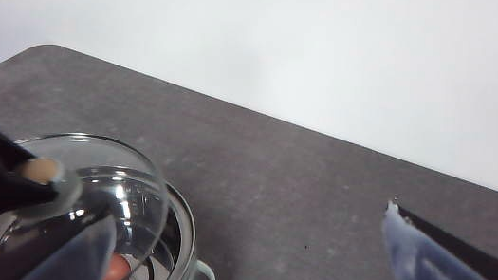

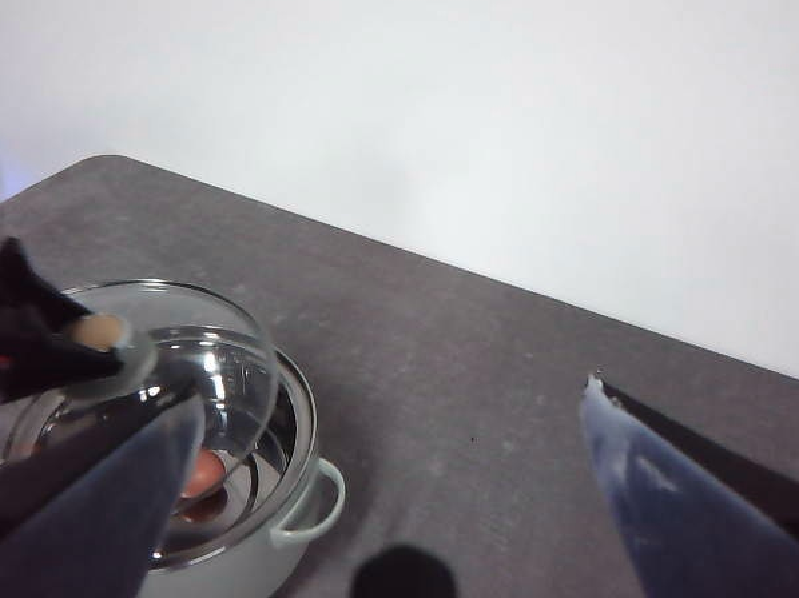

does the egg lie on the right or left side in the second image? left
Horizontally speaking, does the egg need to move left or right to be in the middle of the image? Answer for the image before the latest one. right
